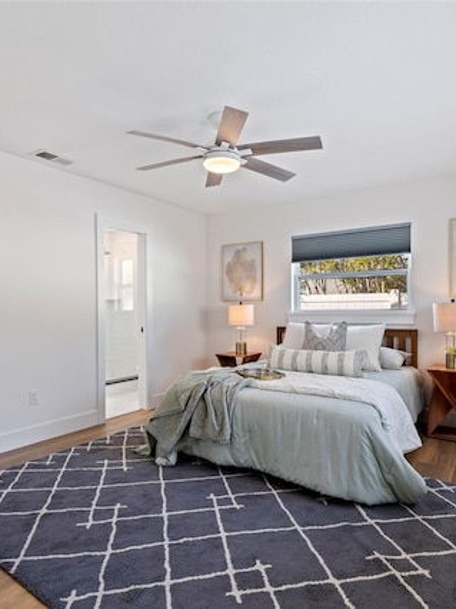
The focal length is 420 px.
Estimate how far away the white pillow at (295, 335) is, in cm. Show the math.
Opposite edges: (294, 322), (294, 349)
Physical span: about 28.0 cm
Span in the image = 349 - 322 = 27 px
Distance = focal length * physical span / span in the image = 420 * 28.0 / 27 = 435.6 cm
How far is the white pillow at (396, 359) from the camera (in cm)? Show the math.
Opposite edges: (379, 357), (410, 357)
Physical span: about 30.1 cm
Span in the image = 410 - 379 = 31 px
Distance = focal length * physical span / span in the image = 420 * 30.1 / 31 = 407.8 cm
